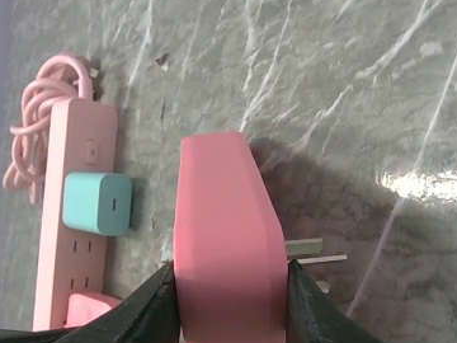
After rotating the image 180 degrees, would the pink triangular socket block near [229, 234] be shown lower than the pink power strip near [84, 123]?

no

If each half of the frame held a separate inventory, which half's inventory, left or right, would contain the teal block-shaped plug near [95, 196]?

left

Reading the picture like a line of English text, which of the pink power strip near [84, 123] or the pink triangular socket block near [229, 234] would you reach first?

the pink power strip

If a robot sorting these two by position mixed up its rule and ordered them left-to-right instead of right-to-left, which comes first, the teal block-shaped plug near [95, 196] or the pink triangular socket block near [229, 234]?

the teal block-shaped plug

By the rule that equal-sized things look smaller with distance, which of two equal-sized objects at these positions would seem smallest, the pink triangular socket block near [229, 234] or the pink power strip near [84, 123]?

the pink power strip

